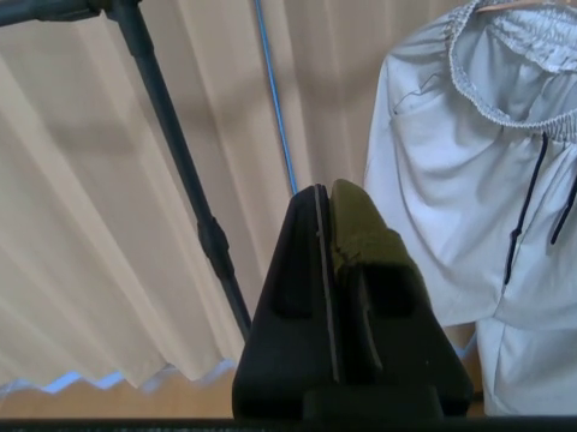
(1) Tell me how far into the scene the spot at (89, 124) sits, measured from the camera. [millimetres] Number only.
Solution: 678
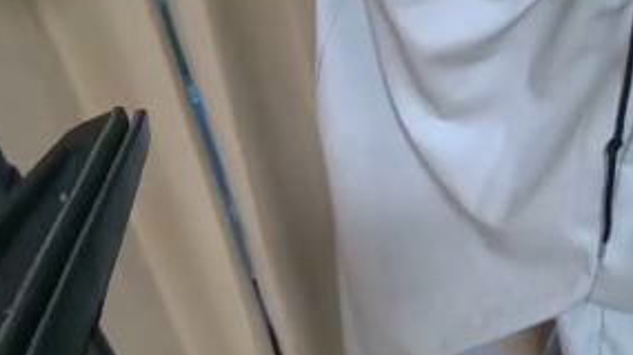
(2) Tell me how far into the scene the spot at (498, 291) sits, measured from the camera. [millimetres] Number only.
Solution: 660
